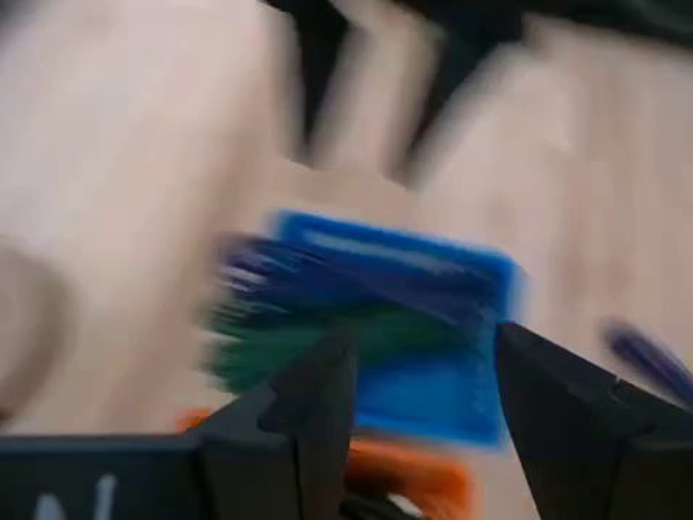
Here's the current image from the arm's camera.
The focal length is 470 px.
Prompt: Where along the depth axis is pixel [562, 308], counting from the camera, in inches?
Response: The depth is 13.0 in.

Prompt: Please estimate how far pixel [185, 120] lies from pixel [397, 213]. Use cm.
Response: The distance is about 19.8 cm.

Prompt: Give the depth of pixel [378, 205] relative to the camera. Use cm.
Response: About 37.0 cm.

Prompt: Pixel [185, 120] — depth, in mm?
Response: I'd estimate 408 mm.

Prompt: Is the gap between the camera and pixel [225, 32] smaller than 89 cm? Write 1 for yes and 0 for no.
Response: 1

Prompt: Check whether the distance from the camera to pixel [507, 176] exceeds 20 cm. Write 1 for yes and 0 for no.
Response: 1

